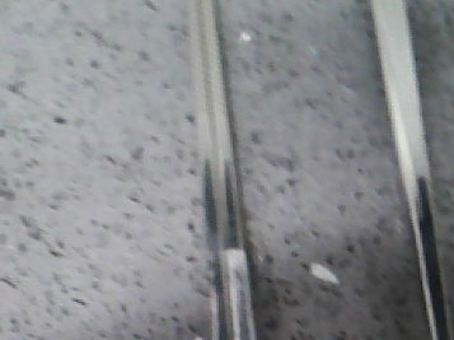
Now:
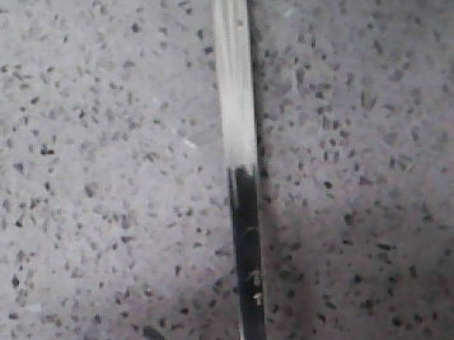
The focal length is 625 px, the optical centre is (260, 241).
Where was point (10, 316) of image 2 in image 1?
[188, 259]
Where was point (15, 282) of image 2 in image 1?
[192, 226]
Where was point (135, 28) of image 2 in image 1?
out of view
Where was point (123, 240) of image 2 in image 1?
[291, 183]
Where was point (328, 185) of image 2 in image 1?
out of view
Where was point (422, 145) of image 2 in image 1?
out of view
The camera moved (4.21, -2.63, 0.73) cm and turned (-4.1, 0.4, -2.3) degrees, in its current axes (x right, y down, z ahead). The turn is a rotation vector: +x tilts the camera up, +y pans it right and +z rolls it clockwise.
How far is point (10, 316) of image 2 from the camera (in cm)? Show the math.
Same point in image 1: (188, 259)
Lens distortion: small
With the camera's turn undone = (188, 259) rotated by (4.1, -0.4, 2.3) degrees = (184, 211)
Shift in x = 184 - 10 = 174 px
Pixels from centre = 184 - 260 = -76 px
Depth = (focal length * move right - pixels from centre * move ahead) / shift = (625 * 4.21 - (-76) * 0.73) / 174 = (2631.25 - (-55.48)) / 174 = 2686.73 / 174 = 15.4 cm
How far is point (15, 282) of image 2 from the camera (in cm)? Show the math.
Same point in image 1: (192, 226)
Lens distortion: small
With the camera's turn undone = (192, 226) rotated by (4.1, -0.4, 2.3) degrees = (189, 178)
Shift in x = 189 - 15 = 174 px
Pixels from centre = 189 - 260 = -71 px
Depth = (focal length * move right - pixels from centre * move ahead) / shift = (625 * 4.21 - (-71) * 0.73) / 174 = (2631.25 - (-51.83)) / 174 = 2683.08 / 174 = 15.4 cm
